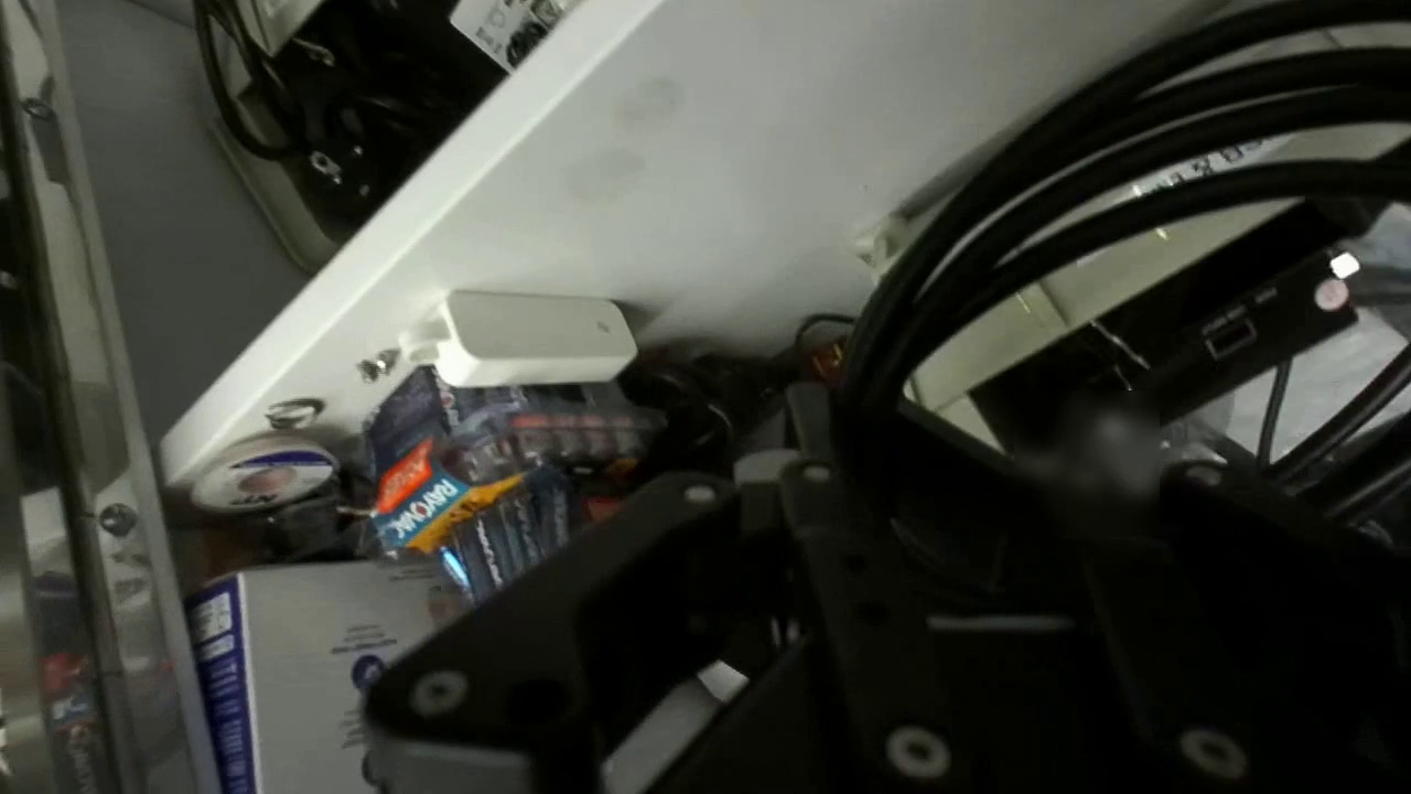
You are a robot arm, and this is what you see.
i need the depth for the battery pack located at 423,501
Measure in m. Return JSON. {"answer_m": 0.264}
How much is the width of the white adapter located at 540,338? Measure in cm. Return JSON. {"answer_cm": 3.0}
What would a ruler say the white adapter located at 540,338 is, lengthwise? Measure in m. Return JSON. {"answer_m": 0.078}
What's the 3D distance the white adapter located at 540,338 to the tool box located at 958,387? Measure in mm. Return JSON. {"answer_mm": 140}
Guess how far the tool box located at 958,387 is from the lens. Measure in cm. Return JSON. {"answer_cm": 27.0}
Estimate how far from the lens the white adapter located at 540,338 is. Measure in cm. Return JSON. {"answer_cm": 26.6}
